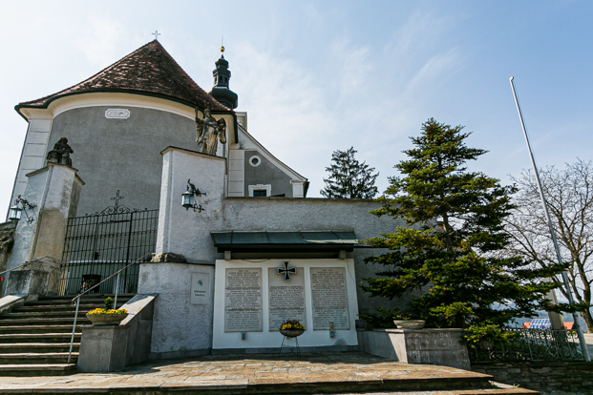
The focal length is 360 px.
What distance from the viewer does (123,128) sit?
14.3m

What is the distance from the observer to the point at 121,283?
11.5m

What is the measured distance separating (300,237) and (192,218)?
10.5 feet

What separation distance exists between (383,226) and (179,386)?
8433mm

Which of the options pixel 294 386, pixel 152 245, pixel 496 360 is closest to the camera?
pixel 294 386

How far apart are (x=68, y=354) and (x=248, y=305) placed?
445cm

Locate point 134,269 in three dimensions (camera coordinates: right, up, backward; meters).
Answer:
(-5.42, -2.40, -11.73)

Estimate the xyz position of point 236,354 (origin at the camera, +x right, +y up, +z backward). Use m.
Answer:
(-1.59, -4.12, -9.38)

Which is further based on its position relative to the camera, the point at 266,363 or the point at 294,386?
the point at 266,363

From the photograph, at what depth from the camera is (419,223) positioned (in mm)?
11911

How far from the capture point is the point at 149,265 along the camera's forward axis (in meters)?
9.33

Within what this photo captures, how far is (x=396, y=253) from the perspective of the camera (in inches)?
387

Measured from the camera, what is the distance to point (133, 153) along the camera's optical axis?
1411cm

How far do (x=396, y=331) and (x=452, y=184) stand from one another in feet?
14.0

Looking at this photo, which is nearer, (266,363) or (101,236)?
(266,363)

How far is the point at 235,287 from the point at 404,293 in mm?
5195

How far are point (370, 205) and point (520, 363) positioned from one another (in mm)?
5653

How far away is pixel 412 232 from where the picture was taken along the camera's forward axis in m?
9.51

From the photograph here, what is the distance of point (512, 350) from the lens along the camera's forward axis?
9.20 metres

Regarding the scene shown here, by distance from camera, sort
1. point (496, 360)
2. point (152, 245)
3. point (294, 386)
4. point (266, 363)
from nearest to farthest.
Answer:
point (294, 386), point (266, 363), point (496, 360), point (152, 245)

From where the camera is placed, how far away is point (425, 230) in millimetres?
9868

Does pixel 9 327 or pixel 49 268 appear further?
pixel 49 268

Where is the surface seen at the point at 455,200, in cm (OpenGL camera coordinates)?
(417, -10, -982)
